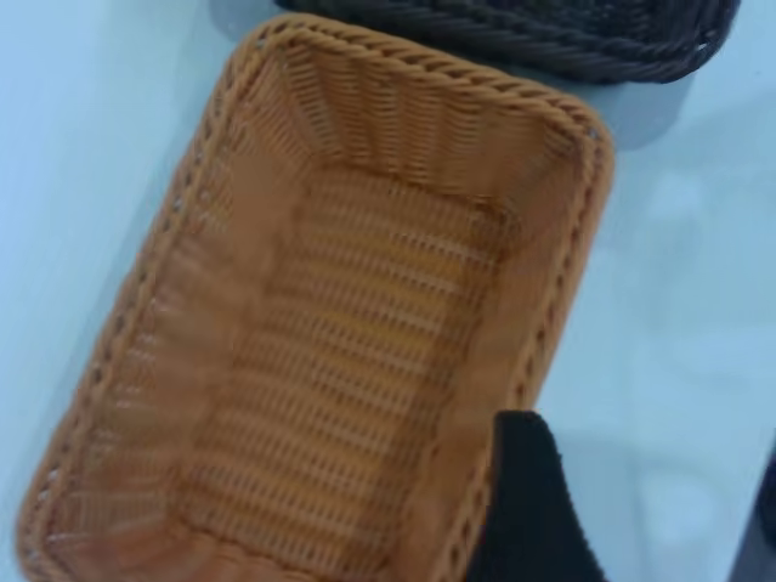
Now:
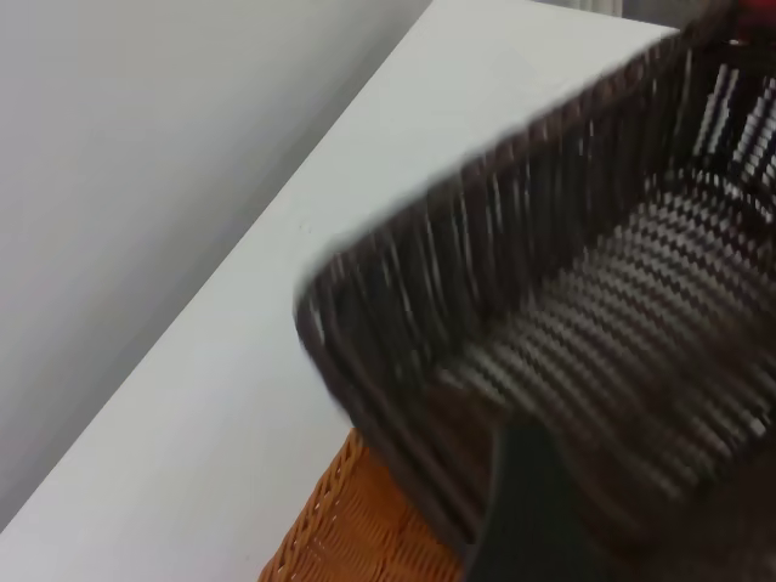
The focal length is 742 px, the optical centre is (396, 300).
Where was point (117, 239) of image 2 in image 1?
out of view
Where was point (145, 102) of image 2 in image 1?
out of view
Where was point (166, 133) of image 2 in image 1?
out of view
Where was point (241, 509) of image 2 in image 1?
[88, 219]
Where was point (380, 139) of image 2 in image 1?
out of view
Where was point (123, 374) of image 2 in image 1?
out of view
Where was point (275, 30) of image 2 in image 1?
out of view
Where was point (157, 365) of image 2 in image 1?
out of view
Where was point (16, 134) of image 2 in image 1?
out of view
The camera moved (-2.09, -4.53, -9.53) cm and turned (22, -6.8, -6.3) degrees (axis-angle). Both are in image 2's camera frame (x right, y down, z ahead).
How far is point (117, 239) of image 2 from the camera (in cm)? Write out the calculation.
In image 1: out of view, so can't triangulate
Depth by eye ≈ 72.5 cm
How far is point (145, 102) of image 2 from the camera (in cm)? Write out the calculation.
In image 1: out of view, so can't triangulate
Depth by eye ≈ 69.8 cm
